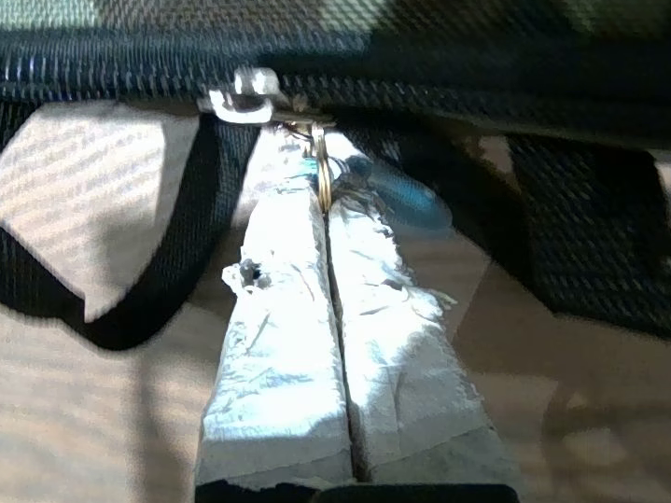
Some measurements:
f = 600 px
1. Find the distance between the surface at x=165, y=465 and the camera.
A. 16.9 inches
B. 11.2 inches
B.
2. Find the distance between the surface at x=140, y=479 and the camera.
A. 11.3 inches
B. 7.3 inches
A.
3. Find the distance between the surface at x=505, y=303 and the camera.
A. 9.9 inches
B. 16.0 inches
A.
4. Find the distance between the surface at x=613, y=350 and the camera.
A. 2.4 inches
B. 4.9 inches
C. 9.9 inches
C.
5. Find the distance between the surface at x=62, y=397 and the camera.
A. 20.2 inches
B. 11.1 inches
B.
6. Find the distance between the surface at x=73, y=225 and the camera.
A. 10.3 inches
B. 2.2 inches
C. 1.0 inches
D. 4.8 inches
A.
